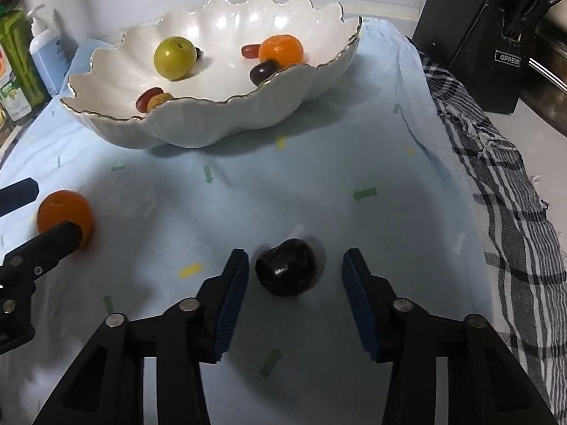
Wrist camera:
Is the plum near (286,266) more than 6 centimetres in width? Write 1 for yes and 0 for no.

0

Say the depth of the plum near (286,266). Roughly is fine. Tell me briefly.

About 11 centimetres.

